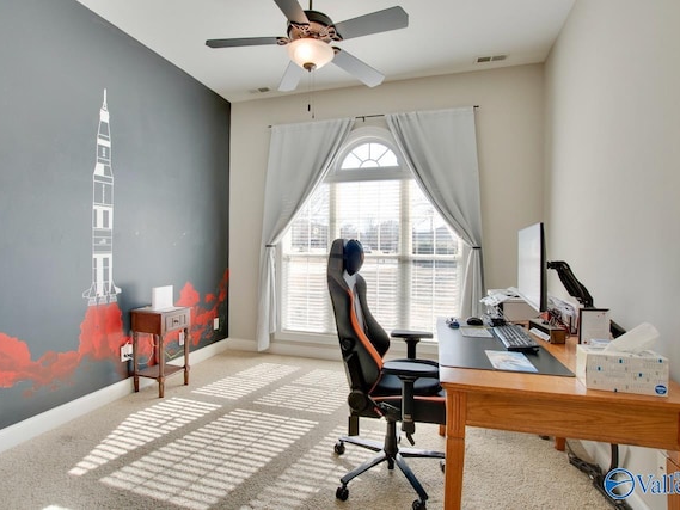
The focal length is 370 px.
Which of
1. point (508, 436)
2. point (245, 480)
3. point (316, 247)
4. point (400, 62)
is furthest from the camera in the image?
point (316, 247)

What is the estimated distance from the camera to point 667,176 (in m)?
1.50

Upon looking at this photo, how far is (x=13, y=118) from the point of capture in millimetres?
2253

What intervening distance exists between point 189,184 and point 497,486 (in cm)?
357

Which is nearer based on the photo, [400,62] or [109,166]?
[109,166]

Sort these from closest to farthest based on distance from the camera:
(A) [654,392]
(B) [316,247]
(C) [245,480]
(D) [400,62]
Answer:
(A) [654,392] → (C) [245,480] → (D) [400,62] → (B) [316,247]

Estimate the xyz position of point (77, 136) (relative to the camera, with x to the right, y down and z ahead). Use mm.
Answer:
(-1879, -845, 2631)

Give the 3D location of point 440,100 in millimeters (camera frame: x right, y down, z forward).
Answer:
(1005, -1545, 3712)

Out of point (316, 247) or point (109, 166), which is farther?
point (316, 247)

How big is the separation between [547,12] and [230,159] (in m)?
3.39

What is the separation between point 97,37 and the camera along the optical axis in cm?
278

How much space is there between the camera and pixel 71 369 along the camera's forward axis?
8.62ft

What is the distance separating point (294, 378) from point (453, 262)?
1.93m

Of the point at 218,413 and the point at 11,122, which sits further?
the point at 218,413

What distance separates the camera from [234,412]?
2.77m

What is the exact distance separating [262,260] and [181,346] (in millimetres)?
1220

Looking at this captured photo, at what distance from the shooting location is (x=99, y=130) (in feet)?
9.20

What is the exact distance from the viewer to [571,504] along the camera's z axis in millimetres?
1781

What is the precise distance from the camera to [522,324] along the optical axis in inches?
97.0

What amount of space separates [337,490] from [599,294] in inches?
71.2

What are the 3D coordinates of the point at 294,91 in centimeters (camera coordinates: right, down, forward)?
(-51, -182, 412)

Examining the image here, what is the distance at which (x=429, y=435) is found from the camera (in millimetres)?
2484

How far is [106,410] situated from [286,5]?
117 inches
